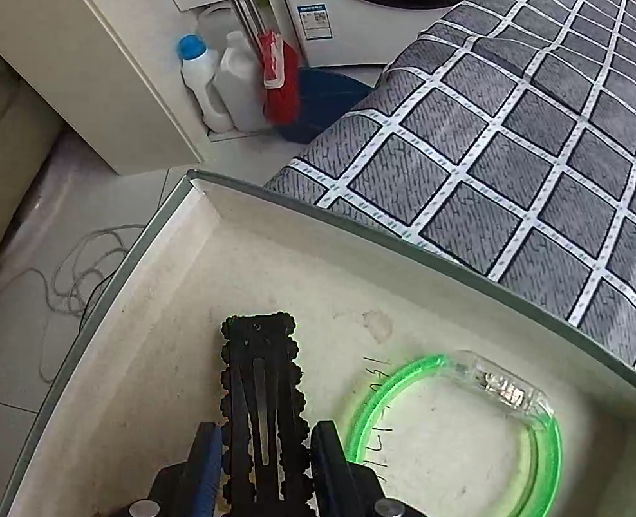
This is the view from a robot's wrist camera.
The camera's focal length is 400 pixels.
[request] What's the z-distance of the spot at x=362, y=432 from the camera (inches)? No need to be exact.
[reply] approx. 5 in
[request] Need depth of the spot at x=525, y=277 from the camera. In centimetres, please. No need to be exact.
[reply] approx. 15 cm
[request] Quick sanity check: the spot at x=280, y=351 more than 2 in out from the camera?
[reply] yes
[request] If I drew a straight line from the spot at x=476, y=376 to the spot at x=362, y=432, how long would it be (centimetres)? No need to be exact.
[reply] approx. 4 cm
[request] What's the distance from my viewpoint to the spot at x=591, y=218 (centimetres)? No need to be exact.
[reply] approx. 16 cm
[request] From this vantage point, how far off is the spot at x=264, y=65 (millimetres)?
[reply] approx. 761 mm
